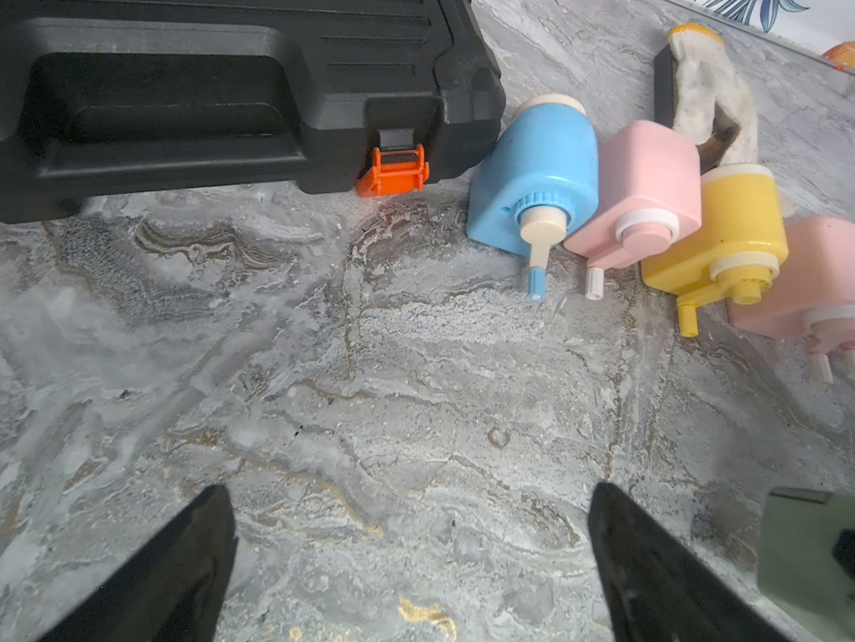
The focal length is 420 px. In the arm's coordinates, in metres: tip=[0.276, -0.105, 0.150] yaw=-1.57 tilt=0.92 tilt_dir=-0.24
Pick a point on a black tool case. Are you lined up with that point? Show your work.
Black tool case: pixel (147, 50)
Spot straight below the gripper: (333, 486)
Offset right in the image ≈ -0.109 m
Offset up in the image ≈ 0.177 m
Image right, in the arm's axes = (cos(yaw), sin(yaw)) = (cos(-1.57), sin(-1.57)) = (0.001, -1.000)
Image up, in the arm's axes = (-sin(yaw), cos(yaw)) = (1.000, 0.001)
Move = offset right × image right + offset up × image up = -0.109 × (0.001, -1.000) + 0.177 × (1.000, 0.001) = (0.177, 0.109) m
Target = tip + move = (0.276, -0.105) + (0.177, 0.109) = (0.453, 0.004) m
Distance to move = √(0.177² + 0.109²) = 0.208 m
Lined up (within 0.02 m)? 0.208 ≥ 0.02, so no
